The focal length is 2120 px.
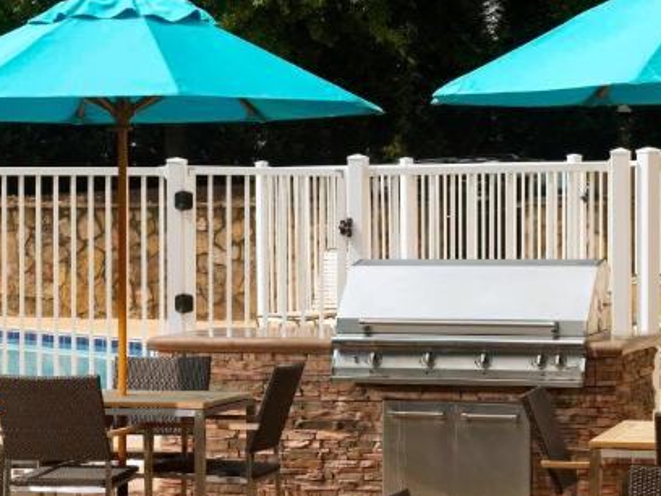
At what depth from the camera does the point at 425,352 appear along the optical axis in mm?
11214

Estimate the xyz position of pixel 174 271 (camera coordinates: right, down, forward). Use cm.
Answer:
(-92, 14, 1246)

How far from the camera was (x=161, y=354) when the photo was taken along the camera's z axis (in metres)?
11.8

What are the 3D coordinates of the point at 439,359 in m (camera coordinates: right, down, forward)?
(0.57, 0.58, 11.19)

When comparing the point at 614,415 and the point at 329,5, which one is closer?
the point at 614,415

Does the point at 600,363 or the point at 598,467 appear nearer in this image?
the point at 598,467

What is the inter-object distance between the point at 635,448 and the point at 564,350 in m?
2.84

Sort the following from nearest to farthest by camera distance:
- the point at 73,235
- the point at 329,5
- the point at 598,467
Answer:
the point at 598,467
the point at 73,235
the point at 329,5

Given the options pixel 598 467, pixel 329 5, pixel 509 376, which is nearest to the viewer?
pixel 598 467

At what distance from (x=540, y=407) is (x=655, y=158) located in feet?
13.0

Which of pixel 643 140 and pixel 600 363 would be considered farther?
pixel 643 140

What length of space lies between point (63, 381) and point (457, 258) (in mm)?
3169

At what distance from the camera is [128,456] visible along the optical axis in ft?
34.5

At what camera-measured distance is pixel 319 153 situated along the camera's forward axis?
28456 millimetres

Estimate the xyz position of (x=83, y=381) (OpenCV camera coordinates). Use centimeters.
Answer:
(-108, 59, 923)

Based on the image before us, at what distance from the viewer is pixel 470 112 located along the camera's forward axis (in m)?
27.9

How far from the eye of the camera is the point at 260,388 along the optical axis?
11.7m

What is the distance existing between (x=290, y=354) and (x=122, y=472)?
86.8 inches

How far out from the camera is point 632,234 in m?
12.3

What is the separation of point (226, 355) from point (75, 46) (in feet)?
8.45

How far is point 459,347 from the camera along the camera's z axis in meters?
11.1

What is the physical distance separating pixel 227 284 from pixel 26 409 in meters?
3.19

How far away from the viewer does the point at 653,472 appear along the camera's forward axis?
6.31m
